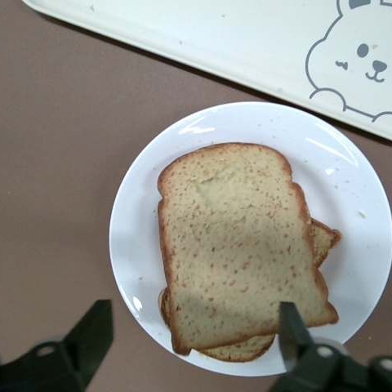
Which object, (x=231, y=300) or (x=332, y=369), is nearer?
(x=332, y=369)

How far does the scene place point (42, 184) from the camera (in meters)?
0.297

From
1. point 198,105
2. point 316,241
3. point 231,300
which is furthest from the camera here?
point 198,105

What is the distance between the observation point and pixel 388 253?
23.6 cm

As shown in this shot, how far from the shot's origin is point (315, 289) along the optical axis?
22.3 centimetres

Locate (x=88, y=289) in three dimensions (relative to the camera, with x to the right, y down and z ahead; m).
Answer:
(-0.101, 0.089, 0.306)

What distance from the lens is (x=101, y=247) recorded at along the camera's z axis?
298 mm

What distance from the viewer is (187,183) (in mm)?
231

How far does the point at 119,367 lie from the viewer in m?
0.310

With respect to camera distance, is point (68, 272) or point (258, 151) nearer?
point (258, 151)

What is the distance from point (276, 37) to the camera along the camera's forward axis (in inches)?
10.00

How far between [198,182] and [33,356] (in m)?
0.148

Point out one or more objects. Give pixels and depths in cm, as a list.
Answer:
- cream bear-print tray [224, 32]: 25.8 cm
- round white plate [349, 204]: 24.4 cm

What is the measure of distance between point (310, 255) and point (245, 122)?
110 millimetres

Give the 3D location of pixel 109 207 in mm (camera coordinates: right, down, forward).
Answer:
(-77, 11, 292)

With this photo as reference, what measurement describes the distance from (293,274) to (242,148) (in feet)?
0.326

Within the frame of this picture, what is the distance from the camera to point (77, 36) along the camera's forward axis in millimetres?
276

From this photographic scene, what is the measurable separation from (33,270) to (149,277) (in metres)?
0.123
